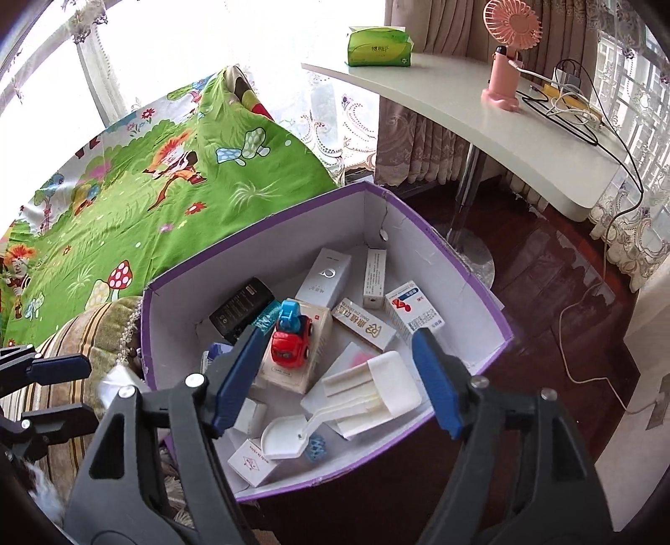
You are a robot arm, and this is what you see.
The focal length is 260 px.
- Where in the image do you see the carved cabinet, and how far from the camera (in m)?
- Not in this picture.
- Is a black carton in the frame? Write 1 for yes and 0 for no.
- 1
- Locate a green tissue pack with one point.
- (377, 46)
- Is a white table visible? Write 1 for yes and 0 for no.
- 1
